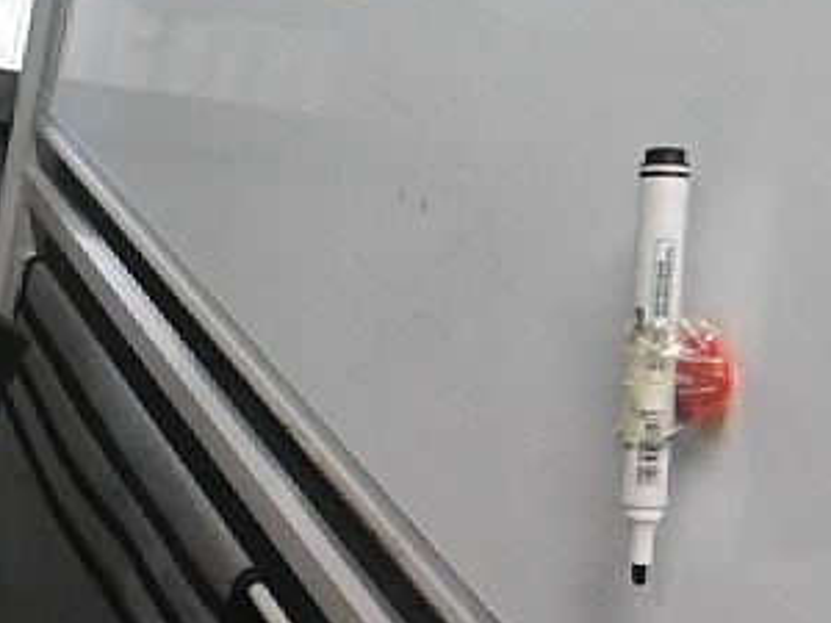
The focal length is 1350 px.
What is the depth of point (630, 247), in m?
0.455
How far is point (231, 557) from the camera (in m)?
0.702
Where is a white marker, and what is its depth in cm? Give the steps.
Position in the image: (649, 425)
Endpoints: (639, 583), (666, 149)
Size in the image = sqrt((666 - 639)^2 + (583 - 149)^2) = 435 px
True size ≈ 13.5 cm
Depth = focal length * true size / size in the image = 1350 * 13.5 / 435 = 41.9 cm
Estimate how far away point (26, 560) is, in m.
0.975
